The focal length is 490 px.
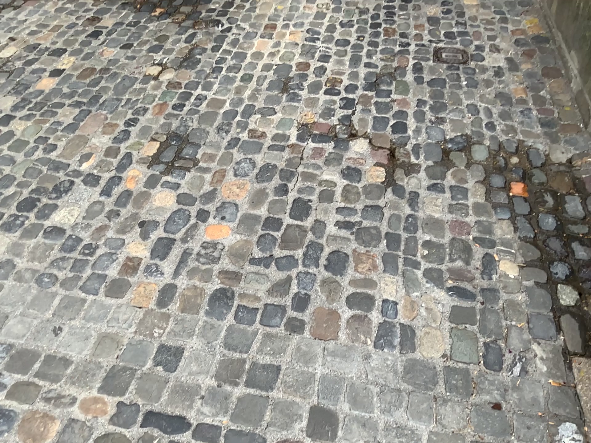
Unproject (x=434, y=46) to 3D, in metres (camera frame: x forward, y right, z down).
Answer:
(2.97, 0.87, -1.07)

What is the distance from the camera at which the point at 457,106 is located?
2.55 meters

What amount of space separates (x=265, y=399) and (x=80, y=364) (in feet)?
1.99

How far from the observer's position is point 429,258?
1.85 m

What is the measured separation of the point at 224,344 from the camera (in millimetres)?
1613

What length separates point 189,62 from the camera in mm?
2902

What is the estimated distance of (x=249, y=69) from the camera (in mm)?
2830

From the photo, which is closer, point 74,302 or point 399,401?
point 399,401

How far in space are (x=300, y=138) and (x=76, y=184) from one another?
1.04 m

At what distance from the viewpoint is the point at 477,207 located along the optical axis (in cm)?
204

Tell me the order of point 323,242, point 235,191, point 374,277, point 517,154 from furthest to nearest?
point 517,154, point 235,191, point 323,242, point 374,277

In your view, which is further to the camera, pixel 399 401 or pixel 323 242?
pixel 323 242

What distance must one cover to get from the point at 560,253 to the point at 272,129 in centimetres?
138

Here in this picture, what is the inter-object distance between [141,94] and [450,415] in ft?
7.15

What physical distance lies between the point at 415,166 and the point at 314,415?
124 cm

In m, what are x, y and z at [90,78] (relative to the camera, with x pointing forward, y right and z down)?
(2.79, -1.14, -0.82)

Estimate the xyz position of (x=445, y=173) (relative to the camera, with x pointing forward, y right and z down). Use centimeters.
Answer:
(219, 69, -22)

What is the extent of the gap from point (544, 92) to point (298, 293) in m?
1.79

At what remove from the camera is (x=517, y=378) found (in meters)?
1.52

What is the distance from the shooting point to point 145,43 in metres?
3.07

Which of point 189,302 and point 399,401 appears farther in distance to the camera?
point 189,302

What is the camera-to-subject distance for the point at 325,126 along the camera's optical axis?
2436 mm

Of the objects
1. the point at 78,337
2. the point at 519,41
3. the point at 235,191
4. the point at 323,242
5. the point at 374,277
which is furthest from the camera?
the point at 519,41
